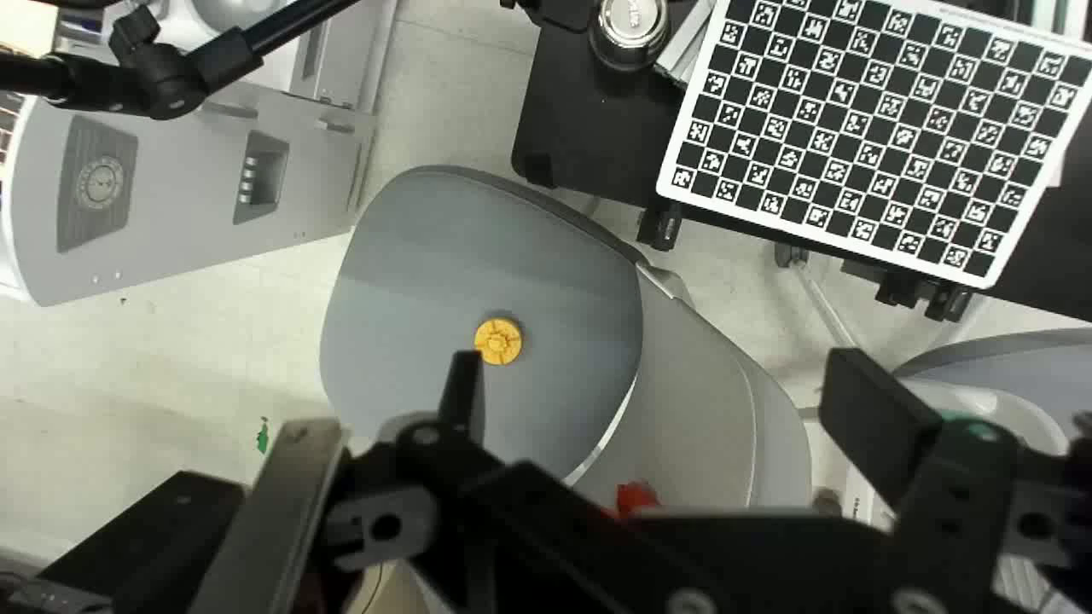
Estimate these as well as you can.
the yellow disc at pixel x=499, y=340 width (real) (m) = 0.078
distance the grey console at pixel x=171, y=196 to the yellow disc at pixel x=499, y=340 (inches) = 18.9
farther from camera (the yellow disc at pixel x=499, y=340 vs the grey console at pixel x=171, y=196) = yellow disc
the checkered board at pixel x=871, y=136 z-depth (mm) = 557
